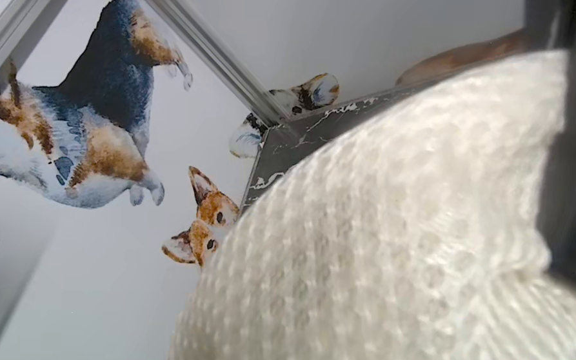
Operator: Depth of the point at (42, 215) minus depth of the point at (471, 178)?
Robot: ~44.3 centimetres
Operator: Guess how far the point at (566, 14) is from the lens.
Robot: ~9.6 centimetres
Operator: From this vantage point, how far off is the point at (557, 150)?
Robot: ~8.5 centimetres
Operator: Checking: how far is the point at (42, 215) from the point at (221, 166)?
Robot: ~30.9 centimetres
